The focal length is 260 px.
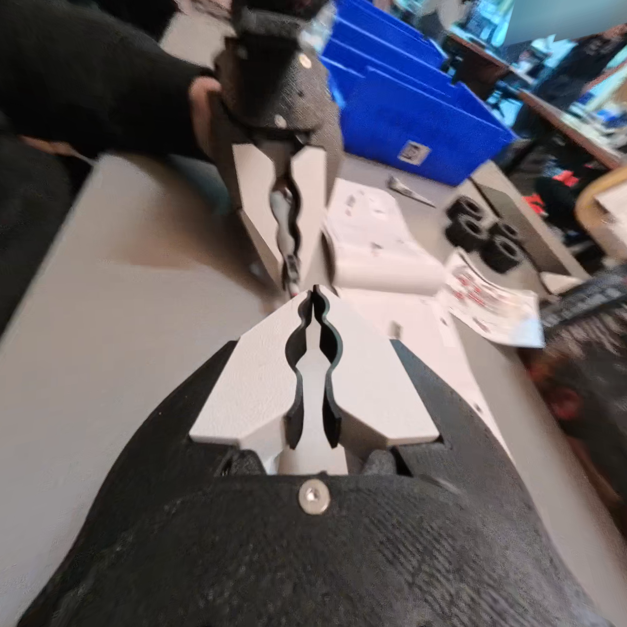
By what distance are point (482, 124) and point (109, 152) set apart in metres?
0.480

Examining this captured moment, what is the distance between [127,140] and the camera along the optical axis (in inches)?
9.04

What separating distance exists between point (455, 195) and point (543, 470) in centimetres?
43.4

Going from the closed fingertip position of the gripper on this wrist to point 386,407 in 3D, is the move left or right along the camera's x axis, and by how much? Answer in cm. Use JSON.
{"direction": "right", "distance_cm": 2.0}

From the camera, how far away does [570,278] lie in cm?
44.4

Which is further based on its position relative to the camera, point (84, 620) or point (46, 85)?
point (46, 85)

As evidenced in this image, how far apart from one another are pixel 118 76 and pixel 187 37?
1.180 ft

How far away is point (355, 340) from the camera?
0.309 ft

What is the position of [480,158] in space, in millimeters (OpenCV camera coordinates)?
(280, -260, 443)

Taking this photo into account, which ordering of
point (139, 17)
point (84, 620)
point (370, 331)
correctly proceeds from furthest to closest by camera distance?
point (139, 17) > point (370, 331) > point (84, 620)

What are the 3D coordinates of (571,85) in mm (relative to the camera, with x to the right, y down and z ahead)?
(2201, -1944, 2246)

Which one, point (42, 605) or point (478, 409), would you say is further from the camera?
point (478, 409)

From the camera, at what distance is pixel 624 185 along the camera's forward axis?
0.328 m

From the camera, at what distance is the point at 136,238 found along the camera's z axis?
19.9 cm

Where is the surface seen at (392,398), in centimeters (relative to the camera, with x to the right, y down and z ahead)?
(2.2, 2.4, 7.4)

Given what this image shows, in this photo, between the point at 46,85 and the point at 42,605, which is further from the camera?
the point at 46,85

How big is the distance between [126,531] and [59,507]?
111 mm

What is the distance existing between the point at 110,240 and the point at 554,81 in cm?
361.7

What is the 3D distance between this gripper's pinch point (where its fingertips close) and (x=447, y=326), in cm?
17.9

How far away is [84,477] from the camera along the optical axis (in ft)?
0.402

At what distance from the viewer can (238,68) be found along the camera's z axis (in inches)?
6.34

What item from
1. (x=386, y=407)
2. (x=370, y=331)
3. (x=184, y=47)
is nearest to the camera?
(x=386, y=407)

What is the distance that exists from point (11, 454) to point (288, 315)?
5.53 inches

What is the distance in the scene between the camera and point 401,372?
0.268ft

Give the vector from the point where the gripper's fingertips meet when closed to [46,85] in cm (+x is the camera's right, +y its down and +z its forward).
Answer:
(-20.3, -15.9, 4.8)

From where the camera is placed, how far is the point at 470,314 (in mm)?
298

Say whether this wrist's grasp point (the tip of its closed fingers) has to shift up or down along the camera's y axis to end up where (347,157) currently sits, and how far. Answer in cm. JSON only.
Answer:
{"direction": "up", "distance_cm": 22.4}
